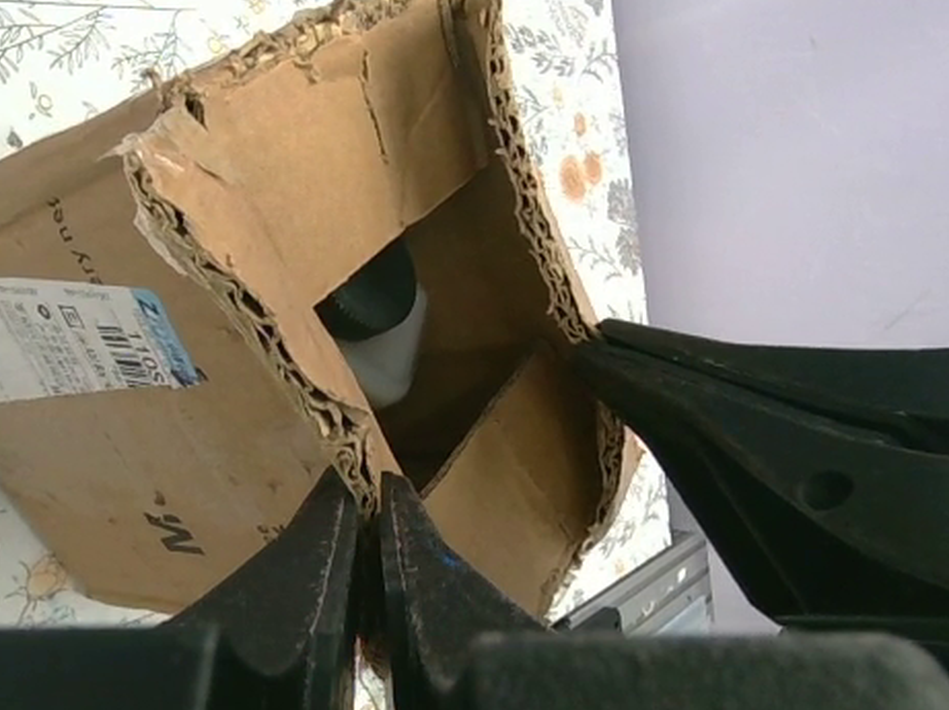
Is the arm lined up on the box near (101, 303), give or take 1 inch? (yes/no) no
The box near (101, 303): how far in front of the fingers, along the direction the hand points? Answer in inches. 1.9 inches
Relative to the gripper, how far over to the left or right is the smooth paper label near (19, 338)? Answer in inches. 3.8 inches left
